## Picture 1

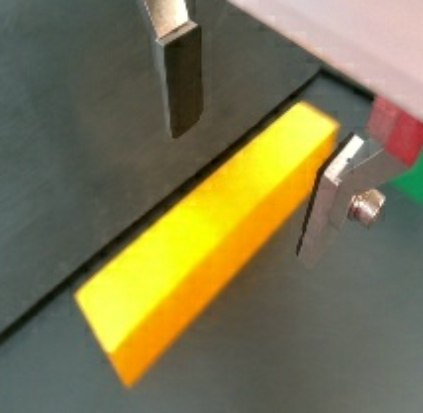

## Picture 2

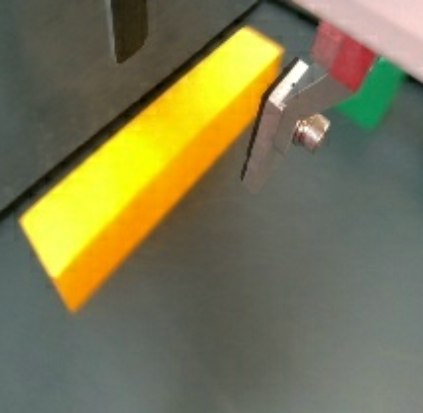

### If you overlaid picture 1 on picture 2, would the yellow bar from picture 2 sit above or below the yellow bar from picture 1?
Above

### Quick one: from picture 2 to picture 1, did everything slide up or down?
Down

